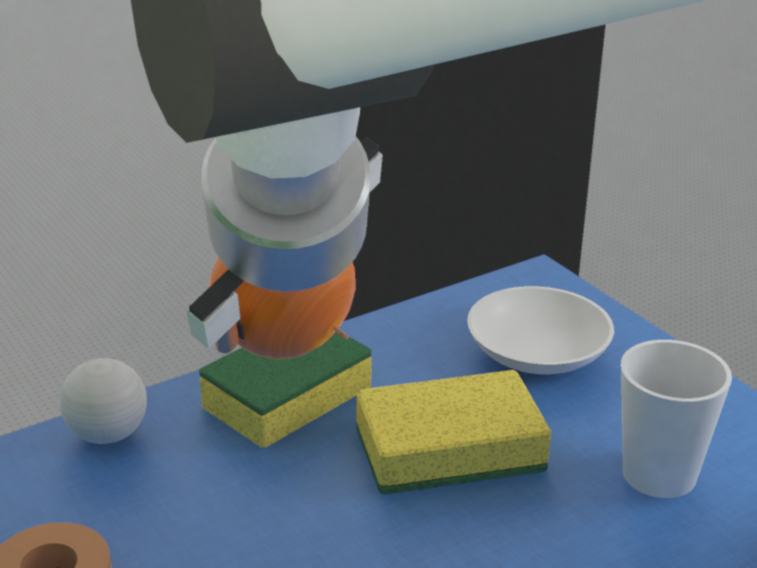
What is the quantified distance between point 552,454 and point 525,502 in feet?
0.175

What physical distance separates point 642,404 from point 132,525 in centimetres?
32.1

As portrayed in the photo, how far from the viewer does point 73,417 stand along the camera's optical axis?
814mm

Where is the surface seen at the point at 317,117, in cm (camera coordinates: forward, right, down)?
(50.5, -2.5, -6.7)

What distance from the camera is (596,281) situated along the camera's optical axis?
291.7 centimetres

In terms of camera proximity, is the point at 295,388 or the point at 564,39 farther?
the point at 564,39

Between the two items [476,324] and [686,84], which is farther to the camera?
[686,84]

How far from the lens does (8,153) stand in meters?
3.486

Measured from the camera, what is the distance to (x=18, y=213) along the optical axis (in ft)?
10.428

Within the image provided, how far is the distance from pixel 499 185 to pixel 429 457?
5.381ft

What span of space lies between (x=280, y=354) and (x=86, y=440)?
0.203 m

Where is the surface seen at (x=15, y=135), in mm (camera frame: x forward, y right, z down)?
(3592, -1036, -423)

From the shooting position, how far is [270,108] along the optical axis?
1.531 ft

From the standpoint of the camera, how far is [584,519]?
0.784 m

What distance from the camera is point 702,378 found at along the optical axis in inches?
31.66

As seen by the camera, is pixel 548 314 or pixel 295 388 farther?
pixel 548 314

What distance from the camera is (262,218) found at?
584mm
